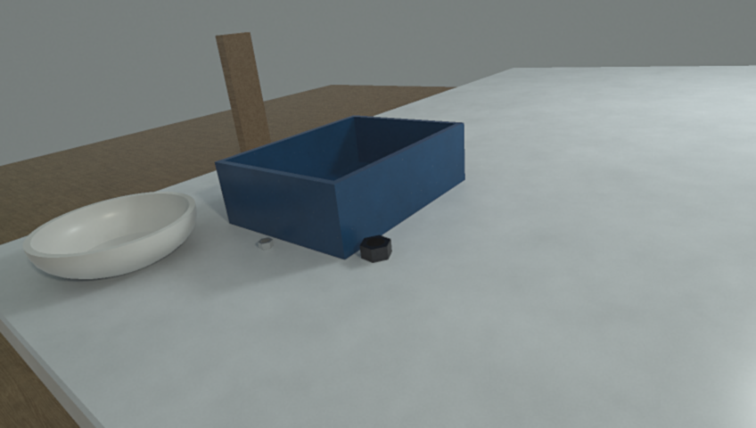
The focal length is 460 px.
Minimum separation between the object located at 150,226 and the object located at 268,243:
51 mm
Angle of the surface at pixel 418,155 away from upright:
0°
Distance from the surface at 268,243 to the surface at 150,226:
122 mm
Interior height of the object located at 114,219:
27 mm
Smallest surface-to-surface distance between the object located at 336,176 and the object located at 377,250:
4 mm
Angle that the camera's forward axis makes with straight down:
67°
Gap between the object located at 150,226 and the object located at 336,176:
23 mm
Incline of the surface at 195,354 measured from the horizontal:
0°
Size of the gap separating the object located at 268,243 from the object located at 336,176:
8 mm
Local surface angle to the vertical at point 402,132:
0°
